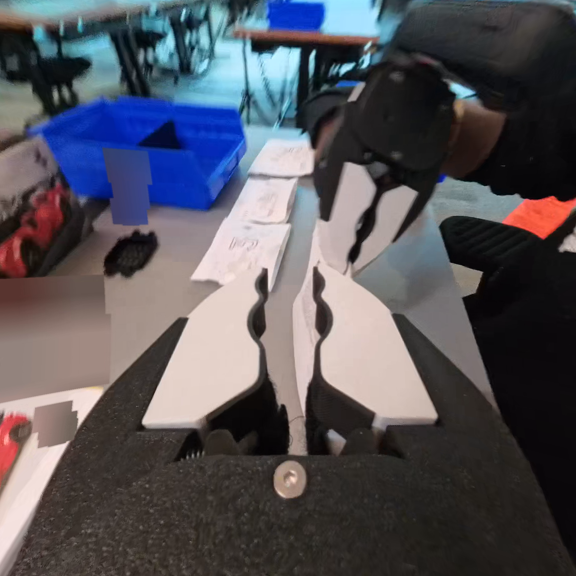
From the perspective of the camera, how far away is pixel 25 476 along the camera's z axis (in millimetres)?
225

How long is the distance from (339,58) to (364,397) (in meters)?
2.09

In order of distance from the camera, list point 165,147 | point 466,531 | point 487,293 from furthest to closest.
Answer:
point 165,147 → point 487,293 → point 466,531

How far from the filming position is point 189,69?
357.1 centimetres

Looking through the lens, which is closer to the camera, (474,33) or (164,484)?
(164,484)

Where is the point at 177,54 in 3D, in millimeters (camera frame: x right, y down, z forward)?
(-1375, -2911, 3467)

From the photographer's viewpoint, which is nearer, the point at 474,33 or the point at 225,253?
the point at 474,33

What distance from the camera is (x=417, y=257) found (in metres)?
0.41

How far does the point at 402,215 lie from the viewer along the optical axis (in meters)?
0.21

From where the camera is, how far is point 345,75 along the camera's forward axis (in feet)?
6.82

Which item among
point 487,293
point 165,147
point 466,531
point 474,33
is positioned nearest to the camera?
point 466,531

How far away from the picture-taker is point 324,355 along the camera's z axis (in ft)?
0.26

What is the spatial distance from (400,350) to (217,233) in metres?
0.39

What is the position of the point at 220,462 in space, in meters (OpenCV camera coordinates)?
(-0.013, 0.033, 0.053)

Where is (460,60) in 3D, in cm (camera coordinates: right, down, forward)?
(7.5, -9.9, 11.9)

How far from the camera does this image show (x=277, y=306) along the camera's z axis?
347 millimetres

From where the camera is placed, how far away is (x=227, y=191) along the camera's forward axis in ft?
1.71

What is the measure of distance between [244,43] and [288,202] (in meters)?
1.98

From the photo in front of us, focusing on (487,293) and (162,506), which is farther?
(487,293)

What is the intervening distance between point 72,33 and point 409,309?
2.65 meters

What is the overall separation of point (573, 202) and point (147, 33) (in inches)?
152.44

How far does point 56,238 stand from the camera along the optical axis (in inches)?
14.88

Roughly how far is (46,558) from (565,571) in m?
0.08
